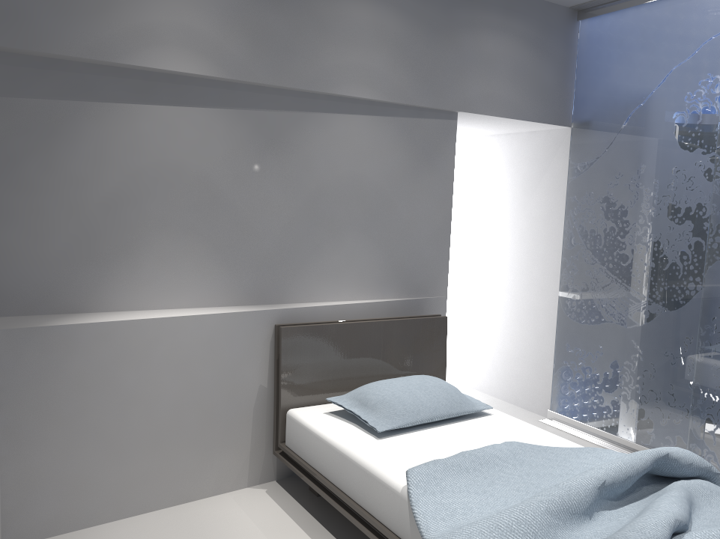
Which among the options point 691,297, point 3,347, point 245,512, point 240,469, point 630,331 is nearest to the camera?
point 3,347

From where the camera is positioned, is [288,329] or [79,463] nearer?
[79,463]

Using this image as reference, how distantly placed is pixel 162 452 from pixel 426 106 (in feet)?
7.53

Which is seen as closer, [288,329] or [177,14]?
[177,14]

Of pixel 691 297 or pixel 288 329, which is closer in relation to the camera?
pixel 288 329

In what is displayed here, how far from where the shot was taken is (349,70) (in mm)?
3473

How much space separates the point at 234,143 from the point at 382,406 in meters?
1.45

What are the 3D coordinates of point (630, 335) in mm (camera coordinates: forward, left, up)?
(4020, -1638, -397)

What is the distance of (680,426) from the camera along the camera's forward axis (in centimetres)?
375

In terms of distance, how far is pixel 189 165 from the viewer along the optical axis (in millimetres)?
3158

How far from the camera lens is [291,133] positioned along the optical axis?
11.2ft

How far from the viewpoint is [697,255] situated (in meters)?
3.64

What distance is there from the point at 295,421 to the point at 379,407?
16.9 inches

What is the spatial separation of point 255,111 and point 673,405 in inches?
111

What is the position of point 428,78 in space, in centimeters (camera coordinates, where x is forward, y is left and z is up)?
(375, -38, 107)

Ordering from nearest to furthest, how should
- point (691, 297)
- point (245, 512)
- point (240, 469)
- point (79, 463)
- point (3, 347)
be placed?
point (3, 347), point (79, 463), point (245, 512), point (240, 469), point (691, 297)

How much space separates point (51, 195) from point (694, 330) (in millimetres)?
3343

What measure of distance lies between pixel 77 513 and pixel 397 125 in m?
2.49

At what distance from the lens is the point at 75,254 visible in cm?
294

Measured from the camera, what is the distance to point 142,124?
3.03 metres

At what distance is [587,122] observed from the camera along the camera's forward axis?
14.0 ft

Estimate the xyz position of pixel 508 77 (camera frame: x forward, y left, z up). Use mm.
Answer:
(4070, -907, 1175)

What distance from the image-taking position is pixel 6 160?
2769mm
